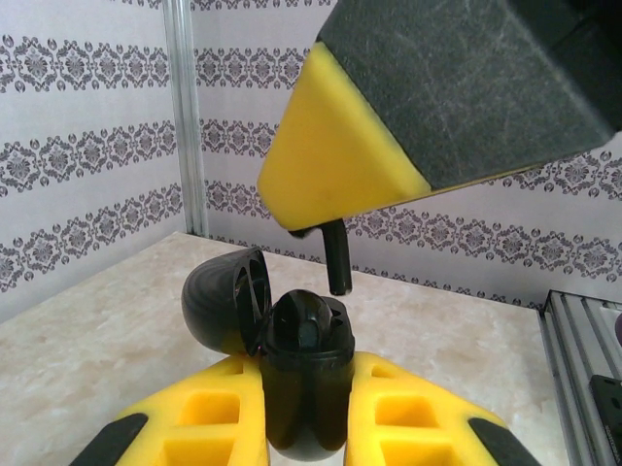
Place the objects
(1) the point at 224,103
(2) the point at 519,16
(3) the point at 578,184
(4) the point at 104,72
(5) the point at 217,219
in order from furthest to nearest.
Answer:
(5) the point at 217,219 → (1) the point at 224,103 → (4) the point at 104,72 → (3) the point at 578,184 → (2) the point at 519,16

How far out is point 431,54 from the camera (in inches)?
2.64

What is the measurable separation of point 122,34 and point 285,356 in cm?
75.5

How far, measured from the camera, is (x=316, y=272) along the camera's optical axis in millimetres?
693

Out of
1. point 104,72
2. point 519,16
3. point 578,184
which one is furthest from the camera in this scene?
point 104,72

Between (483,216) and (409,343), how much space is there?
0.902 ft

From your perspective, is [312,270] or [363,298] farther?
[312,270]

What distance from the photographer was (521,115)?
0.066 meters

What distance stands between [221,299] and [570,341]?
0.609 metres

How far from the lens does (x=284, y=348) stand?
0.247ft

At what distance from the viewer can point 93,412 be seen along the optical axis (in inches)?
15.75

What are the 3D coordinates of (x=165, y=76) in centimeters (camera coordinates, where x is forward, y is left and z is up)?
(75.4, 27.6, 31.8)

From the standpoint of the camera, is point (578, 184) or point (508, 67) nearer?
point (508, 67)

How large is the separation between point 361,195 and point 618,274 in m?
0.713

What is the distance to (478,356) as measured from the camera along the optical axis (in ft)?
1.612

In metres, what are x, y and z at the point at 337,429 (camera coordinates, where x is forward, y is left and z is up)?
(0.078, -0.007, -0.040)

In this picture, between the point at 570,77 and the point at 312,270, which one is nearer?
the point at 570,77

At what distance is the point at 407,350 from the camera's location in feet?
1.643

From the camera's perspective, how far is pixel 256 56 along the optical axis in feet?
2.332

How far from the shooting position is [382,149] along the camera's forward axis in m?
0.069

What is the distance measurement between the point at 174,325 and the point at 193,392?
509 mm

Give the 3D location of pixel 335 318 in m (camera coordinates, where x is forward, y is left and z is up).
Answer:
(0.084, -0.007, -0.018)

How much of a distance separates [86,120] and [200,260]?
304mm
